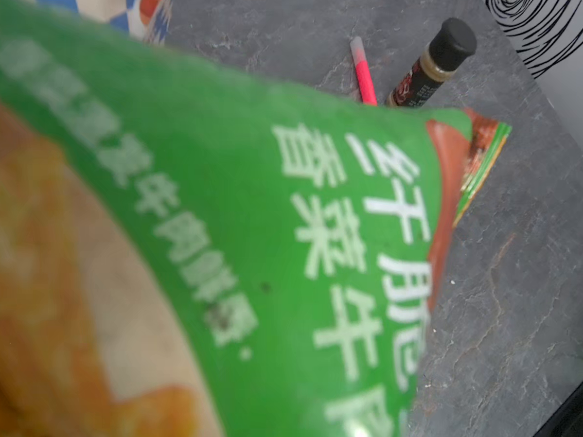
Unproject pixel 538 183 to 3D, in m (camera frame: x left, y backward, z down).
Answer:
(-0.346, -0.439, -0.045)

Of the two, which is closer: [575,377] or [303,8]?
[575,377]

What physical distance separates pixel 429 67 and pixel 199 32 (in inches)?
9.67

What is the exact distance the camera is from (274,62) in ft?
1.253

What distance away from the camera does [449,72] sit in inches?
13.30

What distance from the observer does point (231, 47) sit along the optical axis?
372 millimetres

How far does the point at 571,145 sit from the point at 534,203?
164 mm

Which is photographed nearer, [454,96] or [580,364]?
[580,364]

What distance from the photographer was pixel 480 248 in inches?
14.40

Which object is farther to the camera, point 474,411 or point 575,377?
point 575,377

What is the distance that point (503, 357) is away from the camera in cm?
31.9

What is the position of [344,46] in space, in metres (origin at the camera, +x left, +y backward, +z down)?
(-0.070, -0.427, -0.203)

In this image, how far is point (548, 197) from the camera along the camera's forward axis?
0.435m

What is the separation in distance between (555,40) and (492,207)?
1.205ft

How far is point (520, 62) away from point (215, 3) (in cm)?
48.9

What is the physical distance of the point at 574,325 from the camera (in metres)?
0.361

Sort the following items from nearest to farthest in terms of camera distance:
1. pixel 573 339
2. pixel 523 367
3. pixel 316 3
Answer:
pixel 523 367 < pixel 573 339 < pixel 316 3

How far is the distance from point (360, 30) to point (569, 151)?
367mm

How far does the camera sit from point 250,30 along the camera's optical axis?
390mm

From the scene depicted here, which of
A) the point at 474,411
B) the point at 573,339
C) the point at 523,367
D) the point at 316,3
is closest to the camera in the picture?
the point at 474,411

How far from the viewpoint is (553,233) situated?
41.0 cm

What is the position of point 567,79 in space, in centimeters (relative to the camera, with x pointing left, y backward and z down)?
(-47.3, -54.6, -22.0)

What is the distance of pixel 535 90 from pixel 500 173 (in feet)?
0.681
